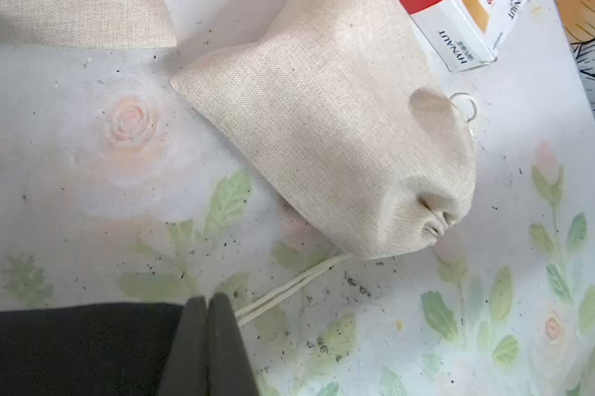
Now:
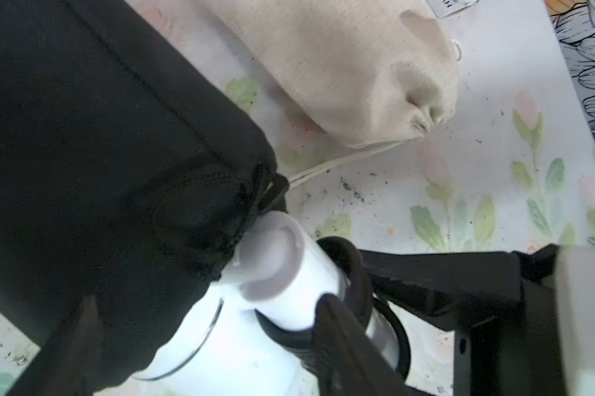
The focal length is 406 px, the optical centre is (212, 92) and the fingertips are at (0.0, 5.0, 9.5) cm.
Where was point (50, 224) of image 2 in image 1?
out of view
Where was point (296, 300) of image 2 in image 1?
out of view
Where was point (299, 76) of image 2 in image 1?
[297, 183]
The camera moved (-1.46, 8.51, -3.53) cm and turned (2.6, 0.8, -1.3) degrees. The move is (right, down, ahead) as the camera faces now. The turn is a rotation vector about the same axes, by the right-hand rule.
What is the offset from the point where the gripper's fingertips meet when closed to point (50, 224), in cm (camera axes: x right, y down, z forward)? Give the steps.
In image 1: out of view, so can't triangulate
Estimated depth ~ 14.2 cm
Right of the camera ~ -5.7 cm
Down from the camera ~ 4.3 cm
From the fingertips = (right, down, depth) - fingertips = (-5.7, 4.3, 14.2) - (0.0, 5.0, 9.5) = (-5.7, -0.7, 4.7) cm
Would the fingertips close on that exact spot? no
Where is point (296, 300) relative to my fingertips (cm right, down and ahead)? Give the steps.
In image 1: out of view, so can't triangulate
Estimated depth ~ 14.6 cm
Right of the camera ~ 3.1 cm
Down from the camera ~ 7.0 cm
From the fingertips = (right, down, depth) - fingertips = (3.1, 7.0, 14.6) - (0.0, 5.0, 9.5) = (3.1, 2.0, 5.1) cm
Would the fingertips close on that exact spot? no
